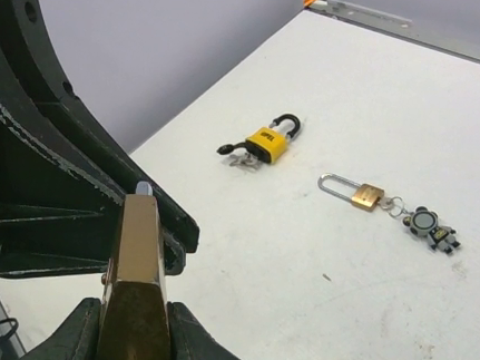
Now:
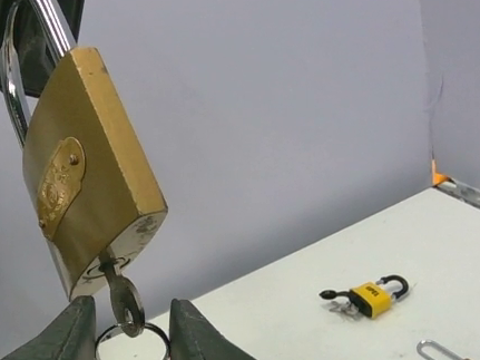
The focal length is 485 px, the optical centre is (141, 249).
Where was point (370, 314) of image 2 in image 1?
[269, 160]
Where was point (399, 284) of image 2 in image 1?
[291, 123]
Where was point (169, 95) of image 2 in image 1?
out of view
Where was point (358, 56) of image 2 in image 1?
out of view
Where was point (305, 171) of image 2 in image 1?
[176, 17]
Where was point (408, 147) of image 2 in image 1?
out of view
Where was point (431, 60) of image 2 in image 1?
out of view
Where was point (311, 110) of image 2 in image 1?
out of view
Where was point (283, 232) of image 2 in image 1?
[167, 91]
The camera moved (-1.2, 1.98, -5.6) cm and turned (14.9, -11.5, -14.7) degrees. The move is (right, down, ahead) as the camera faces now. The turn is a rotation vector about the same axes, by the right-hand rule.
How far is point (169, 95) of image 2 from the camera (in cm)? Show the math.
Same point in image 1: out of view, so can't triangulate
Depth by eye ≈ 73.3 cm
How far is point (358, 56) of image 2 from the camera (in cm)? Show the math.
Same point in image 1: out of view, so can't triangulate
Depth by eye ≈ 77.3 cm
